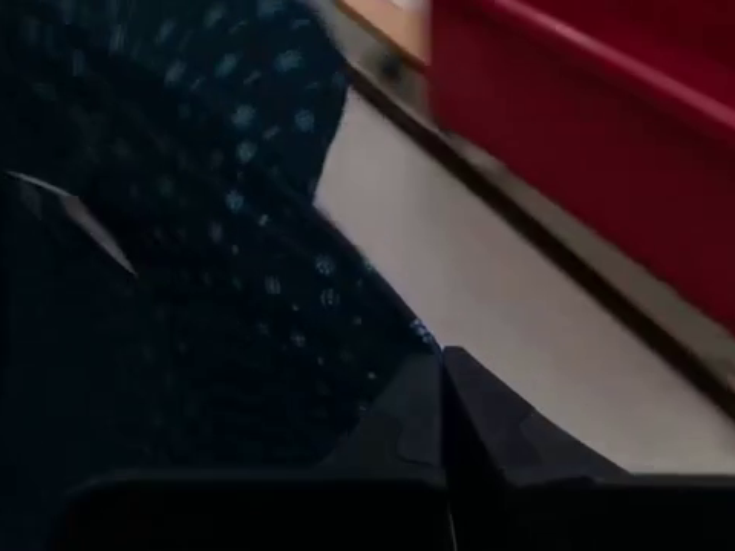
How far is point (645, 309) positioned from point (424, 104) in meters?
0.445

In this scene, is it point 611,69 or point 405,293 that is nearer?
point 611,69

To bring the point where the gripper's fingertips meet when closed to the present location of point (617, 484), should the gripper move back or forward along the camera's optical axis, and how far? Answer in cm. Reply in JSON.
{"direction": "back", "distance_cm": 7.3}

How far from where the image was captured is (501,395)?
7.7 centimetres

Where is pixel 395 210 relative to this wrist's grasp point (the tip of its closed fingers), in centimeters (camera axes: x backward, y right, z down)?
(-55.2, 2.4, -10.6)

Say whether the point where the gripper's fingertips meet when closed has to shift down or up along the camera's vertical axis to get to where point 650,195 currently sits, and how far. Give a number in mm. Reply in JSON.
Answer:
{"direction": "up", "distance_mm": 96}

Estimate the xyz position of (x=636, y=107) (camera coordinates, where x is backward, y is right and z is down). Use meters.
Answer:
(-0.422, 0.235, -0.147)

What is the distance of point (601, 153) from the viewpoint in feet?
1.599

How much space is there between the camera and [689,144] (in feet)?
1.303

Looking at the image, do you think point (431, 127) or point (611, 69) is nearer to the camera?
point (611, 69)

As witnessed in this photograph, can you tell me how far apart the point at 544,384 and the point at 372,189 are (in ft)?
1.135

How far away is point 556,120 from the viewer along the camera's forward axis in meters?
0.513

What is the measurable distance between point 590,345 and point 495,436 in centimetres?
51.2

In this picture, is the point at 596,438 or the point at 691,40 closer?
the point at 596,438

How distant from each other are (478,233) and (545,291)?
0.373 ft

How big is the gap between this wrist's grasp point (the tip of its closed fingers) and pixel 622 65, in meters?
0.409

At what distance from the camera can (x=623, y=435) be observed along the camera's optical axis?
0.464 meters

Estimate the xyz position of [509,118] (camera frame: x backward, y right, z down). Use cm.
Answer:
(-57.7, 16.7, -18.5)

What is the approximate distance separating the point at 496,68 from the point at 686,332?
13.86 inches

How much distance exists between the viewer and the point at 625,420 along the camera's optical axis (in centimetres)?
47.3

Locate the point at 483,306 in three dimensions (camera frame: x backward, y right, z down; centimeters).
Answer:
(-56.4, 13.3, 3.6)

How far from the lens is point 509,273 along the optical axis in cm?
58.8

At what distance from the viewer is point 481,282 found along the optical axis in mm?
584

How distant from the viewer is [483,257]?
1.984 feet

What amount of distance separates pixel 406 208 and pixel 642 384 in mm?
348
